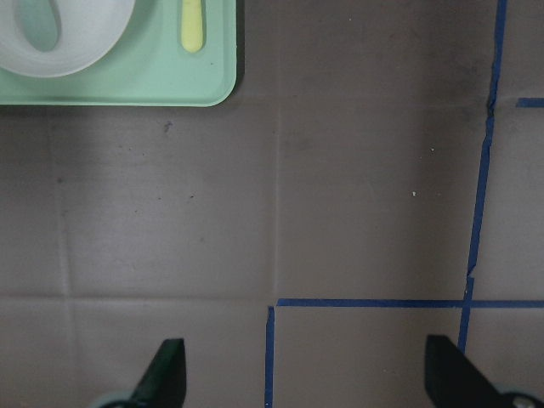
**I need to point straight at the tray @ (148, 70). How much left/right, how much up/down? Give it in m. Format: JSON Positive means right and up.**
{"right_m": -0.146, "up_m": 0.173}

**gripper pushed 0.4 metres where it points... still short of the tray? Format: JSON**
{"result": false}

